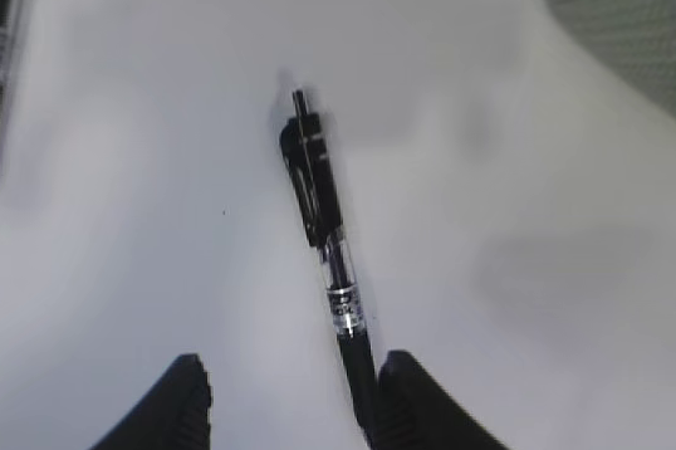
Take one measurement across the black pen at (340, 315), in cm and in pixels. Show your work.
Actual span ≈ 13.7 cm
Edge pixels: (292, 97), (369, 443)
Span in pixels = √((369 - 292)² + (443 - 97)²) = 354 px
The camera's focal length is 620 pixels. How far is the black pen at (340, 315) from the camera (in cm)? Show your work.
Distance from the camera = focal length · actual span / span in pixels = 620 · 13.7 / 354 = 24.0 cm
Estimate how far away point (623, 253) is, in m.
0.239
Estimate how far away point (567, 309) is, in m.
0.242
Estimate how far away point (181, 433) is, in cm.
9.2
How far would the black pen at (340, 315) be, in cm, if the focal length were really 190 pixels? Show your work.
Distance from the camera = focal length · actual span / span in pixels = 190 · 13.7 / 354 = 7.4 cm
